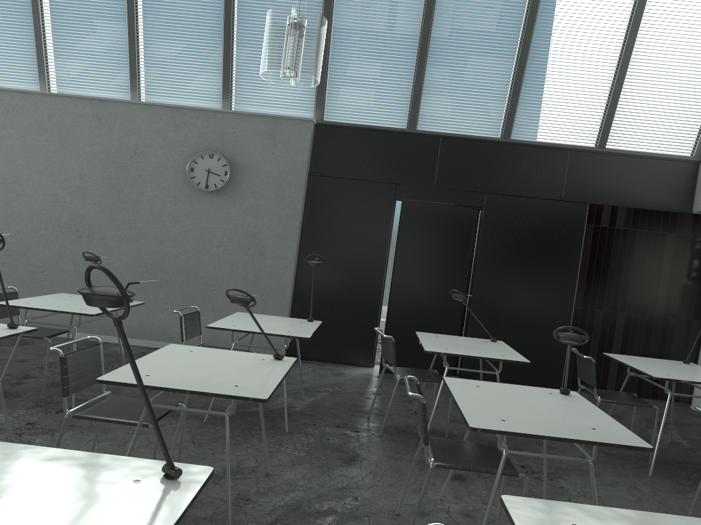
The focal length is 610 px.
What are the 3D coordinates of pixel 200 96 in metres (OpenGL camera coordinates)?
(-1.61, 1.77, -6.49)

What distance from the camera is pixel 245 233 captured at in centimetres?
627

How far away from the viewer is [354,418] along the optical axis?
4558mm

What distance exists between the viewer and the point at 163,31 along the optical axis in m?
6.29

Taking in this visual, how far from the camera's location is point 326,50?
6191mm

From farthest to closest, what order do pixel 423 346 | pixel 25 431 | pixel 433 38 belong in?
pixel 433 38 → pixel 423 346 → pixel 25 431

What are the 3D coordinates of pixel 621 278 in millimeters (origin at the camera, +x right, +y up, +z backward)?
(2830, -168, -6345)

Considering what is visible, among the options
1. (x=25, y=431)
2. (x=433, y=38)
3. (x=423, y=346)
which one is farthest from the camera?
(x=433, y=38)

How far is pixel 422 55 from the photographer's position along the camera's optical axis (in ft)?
20.1

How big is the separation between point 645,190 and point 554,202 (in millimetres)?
931

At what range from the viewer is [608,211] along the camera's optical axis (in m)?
6.33

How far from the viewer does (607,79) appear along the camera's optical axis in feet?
20.0

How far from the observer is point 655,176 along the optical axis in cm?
631

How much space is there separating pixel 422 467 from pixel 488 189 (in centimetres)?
350

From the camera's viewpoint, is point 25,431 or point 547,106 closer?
point 25,431

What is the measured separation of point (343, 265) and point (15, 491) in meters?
5.13

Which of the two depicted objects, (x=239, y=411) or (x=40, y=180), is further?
(x=40, y=180)

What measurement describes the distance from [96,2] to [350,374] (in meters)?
4.60

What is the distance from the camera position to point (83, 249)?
20.8 feet

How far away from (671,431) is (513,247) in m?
2.34

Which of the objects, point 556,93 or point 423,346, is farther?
point 556,93

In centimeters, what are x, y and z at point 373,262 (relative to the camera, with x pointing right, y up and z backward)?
(24, 0, -645)

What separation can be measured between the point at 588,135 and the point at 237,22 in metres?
3.81
